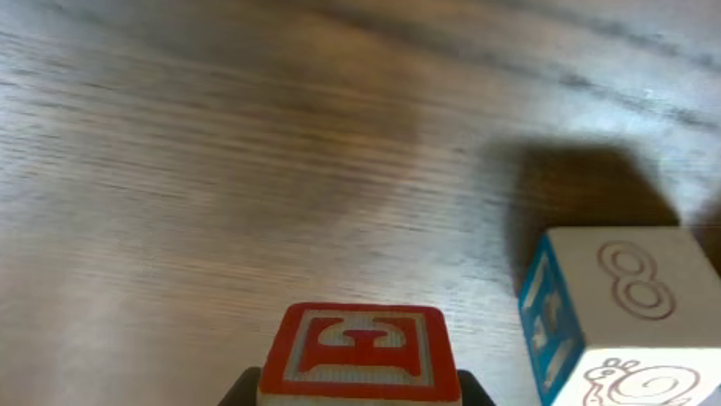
Operator: Estimate how far from the lens the point at (x=241, y=168) is. In centimetres, please.
Robot: 9.9 cm
Operator: please estimate depth for the point at (x=714, y=36)
In centimetres, please.
Robot: 8.2 cm
Operator: distance from camera to the point at (x=121, y=163) in centimetres?
Robot: 9.9 cm
Operator: Estimate how far from the lens the point at (x=112, y=172) is. In centimetres, please.
Robot: 10.0 cm
Operator: distance camera the point at (x=693, y=192)
In centimetres, please.
Robot: 10.5 cm
